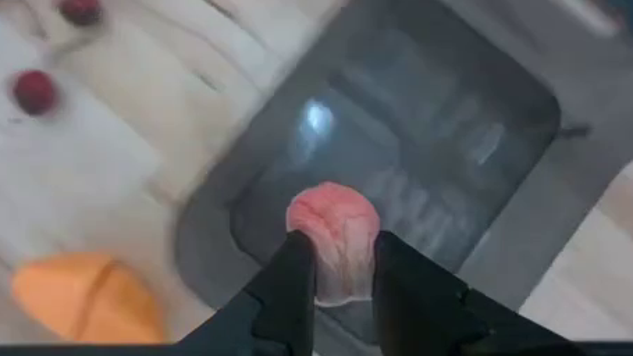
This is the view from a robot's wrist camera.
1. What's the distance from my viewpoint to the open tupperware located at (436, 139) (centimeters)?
25.6 cm
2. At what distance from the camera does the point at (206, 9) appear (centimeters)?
24.5 cm
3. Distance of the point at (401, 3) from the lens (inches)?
10.1 in
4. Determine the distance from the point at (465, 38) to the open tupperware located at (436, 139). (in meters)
0.061 m
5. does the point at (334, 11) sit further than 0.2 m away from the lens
yes
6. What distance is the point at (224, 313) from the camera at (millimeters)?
66 mm
